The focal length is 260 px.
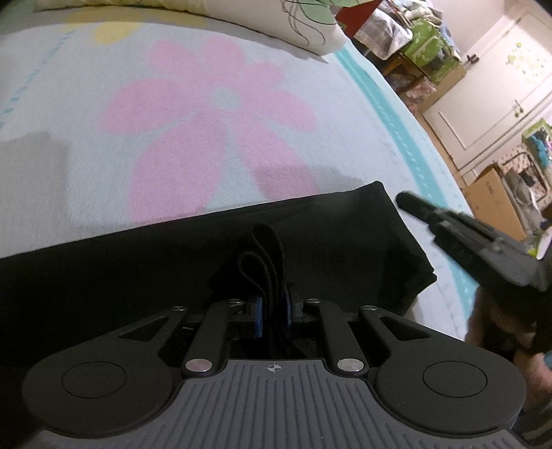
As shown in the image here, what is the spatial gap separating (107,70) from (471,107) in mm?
2854

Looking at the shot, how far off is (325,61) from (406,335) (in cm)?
55.1

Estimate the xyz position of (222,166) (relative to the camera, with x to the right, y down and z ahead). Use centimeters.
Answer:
(-3.9, -4.9, 19.1)

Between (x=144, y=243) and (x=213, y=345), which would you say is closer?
(x=213, y=345)

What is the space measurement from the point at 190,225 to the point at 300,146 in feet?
0.52

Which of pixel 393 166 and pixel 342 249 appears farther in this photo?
pixel 393 166

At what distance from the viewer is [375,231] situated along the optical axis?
205 mm

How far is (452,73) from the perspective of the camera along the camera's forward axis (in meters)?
1.67

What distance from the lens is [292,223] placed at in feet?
0.57

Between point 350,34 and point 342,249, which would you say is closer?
point 342,249

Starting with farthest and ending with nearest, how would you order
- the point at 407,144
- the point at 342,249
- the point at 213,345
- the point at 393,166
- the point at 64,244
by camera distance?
the point at 407,144, the point at 393,166, the point at 342,249, the point at 64,244, the point at 213,345

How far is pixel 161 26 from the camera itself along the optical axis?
0.26 metres

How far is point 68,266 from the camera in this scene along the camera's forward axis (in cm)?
9.7

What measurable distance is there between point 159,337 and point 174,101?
20.7 cm

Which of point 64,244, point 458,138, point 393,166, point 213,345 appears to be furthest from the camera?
point 458,138

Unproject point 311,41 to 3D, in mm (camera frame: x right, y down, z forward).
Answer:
(76, -375, 403)

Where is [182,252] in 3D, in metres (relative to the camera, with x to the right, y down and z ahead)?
(-0.049, 0.012, 0.133)

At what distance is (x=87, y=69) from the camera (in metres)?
0.17

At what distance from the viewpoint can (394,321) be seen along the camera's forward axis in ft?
0.26

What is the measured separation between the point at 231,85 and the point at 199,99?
0.06 m

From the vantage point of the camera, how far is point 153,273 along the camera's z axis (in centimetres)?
12.2

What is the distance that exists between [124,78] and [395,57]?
70.05 inches

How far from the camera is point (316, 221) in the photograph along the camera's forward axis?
185 mm
